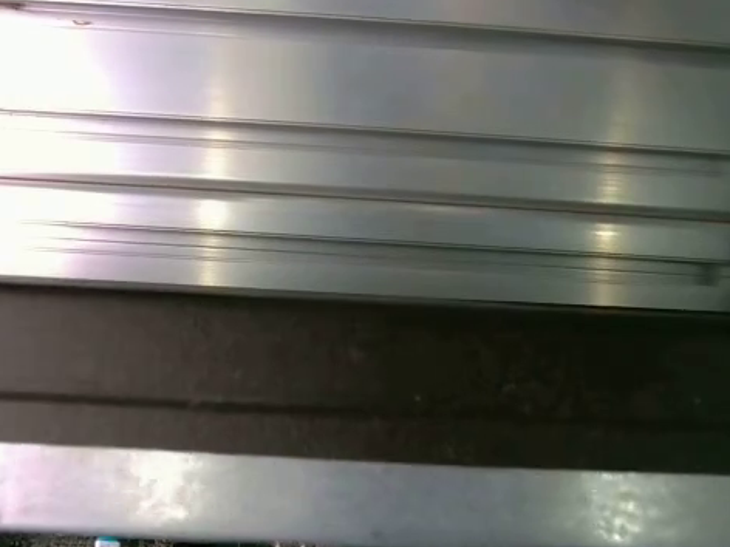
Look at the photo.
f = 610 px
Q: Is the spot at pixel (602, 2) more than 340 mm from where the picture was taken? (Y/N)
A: N.
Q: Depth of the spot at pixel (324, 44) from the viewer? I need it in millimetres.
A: Somewhere near 220 mm.
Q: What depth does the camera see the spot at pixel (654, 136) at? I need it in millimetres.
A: It's 218 mm away.
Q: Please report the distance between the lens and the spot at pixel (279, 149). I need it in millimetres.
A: I'd say 222 mm.
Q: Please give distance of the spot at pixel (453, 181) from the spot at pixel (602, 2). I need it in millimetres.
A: roughly 85 mm
